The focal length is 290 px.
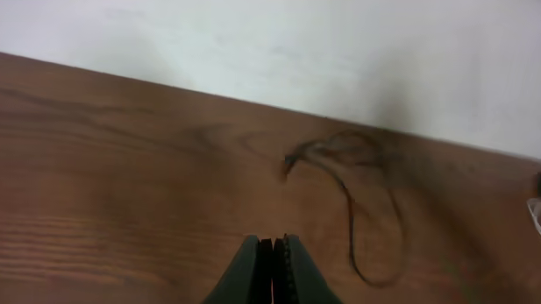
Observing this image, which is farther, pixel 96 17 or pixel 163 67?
pixel 163 67

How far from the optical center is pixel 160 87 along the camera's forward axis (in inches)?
21.66

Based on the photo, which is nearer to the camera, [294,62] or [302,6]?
[302,6]

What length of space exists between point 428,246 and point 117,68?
684mm

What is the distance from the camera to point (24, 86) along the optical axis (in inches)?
18.33

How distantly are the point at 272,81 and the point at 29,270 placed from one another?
45.9cm

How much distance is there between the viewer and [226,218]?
1.507 ft

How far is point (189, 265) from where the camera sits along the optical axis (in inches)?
16.05

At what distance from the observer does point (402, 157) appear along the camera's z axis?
667 mm

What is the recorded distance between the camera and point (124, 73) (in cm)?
52.7

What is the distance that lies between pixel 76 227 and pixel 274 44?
40.4cm

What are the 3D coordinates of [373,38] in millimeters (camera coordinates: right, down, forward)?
(173, -192, 475)

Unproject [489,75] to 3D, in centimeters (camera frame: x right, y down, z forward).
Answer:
(43.4, -15.1, 55.2)

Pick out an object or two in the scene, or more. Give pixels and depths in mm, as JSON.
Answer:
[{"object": "white wall", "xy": [341, 45], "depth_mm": 486}]

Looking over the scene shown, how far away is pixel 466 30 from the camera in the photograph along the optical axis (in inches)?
18.30

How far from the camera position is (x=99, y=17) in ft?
1.420

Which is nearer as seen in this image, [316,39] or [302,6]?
[302,6]

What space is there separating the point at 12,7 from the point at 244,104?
386 mm
